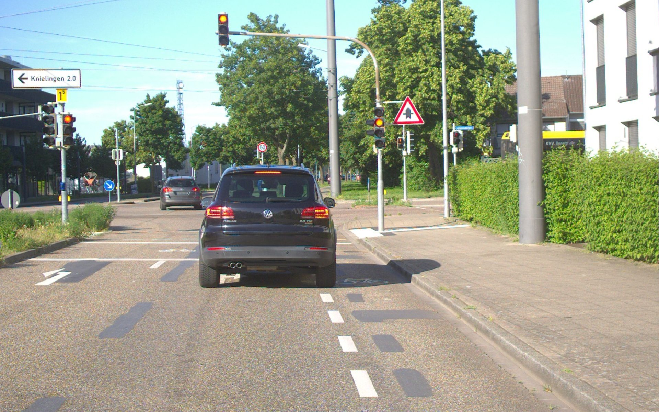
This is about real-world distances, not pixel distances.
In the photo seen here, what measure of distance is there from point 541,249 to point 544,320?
10.3 m

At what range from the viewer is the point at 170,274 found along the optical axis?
1819cm

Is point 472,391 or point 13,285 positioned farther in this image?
point 13,285

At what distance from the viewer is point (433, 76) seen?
6013cm

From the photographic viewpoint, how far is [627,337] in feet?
32.5

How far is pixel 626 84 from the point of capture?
96.6 ft

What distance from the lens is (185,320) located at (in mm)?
12345

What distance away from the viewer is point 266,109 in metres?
78.6

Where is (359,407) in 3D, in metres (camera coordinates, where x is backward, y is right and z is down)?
(-7.90, 0.22, 1.37)

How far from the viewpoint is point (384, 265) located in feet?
67.4

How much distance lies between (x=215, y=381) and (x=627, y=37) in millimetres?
22719

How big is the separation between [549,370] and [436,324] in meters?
3.50

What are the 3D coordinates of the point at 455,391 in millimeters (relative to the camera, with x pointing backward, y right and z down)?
(-8408, 914, 1344)

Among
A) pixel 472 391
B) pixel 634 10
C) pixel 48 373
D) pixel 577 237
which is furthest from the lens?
pixel 634 10

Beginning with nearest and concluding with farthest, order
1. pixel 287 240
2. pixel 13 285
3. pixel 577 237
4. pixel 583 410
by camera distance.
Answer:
pixel 583 410
pixel 287 240
pixel 13 285
pixel 577 237

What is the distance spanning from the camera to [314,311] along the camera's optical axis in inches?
516

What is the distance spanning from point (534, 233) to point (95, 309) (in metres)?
11.1

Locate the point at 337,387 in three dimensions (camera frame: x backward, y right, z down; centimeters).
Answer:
(-861, 8, 135)

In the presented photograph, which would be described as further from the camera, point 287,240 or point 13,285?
point 13,285

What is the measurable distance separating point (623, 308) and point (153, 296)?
591 centimetres

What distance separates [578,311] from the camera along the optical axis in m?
11.9

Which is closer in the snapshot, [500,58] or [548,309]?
[548,309]

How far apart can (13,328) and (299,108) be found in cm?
6641
